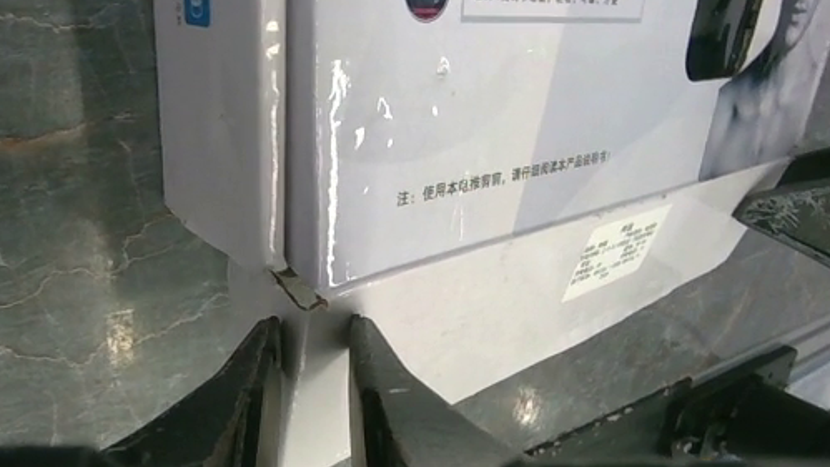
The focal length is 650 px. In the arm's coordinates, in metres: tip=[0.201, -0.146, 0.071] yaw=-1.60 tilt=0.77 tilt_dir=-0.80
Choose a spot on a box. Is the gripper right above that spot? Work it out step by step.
Box: at (536, 39)
Spot straight below the gripper: (314, 331)
Error right in the image ≈ 0.065 m
Error up in the image ≈ 0.062 m
Image right, in the arm's axes = (cos(yaw), sin(yaw)) = (cos(-1.60), sin(-1.60)) = (-0.029, -1.000)
Image up, in the arm's axes = (-sin(yaw), cos(yaw)) = (1.000, -0.029)
Move = error right · image right + error up · image up = 0.065 · (-0.029, -1.000) + 0.062 · (1.000, -0.029) = (0.060, -0.067) m
Target = tip + move = (0.201, -0.146) + (0.060, -0.067) = (0.261, -0.213) m
Length of the move = √(0.060² + (-0.067)²) = 0.090 m
Lined up (within 0.02 m)? 0.090 ≥ 0.02, so no
